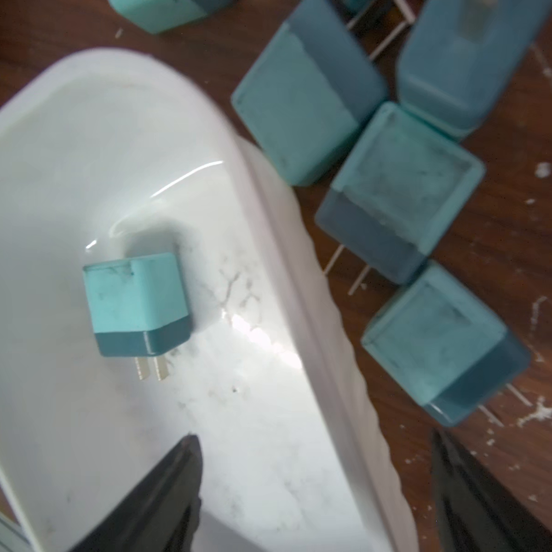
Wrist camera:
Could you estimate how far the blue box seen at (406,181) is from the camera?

~10.2cm.

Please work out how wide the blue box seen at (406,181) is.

~4.0cm.

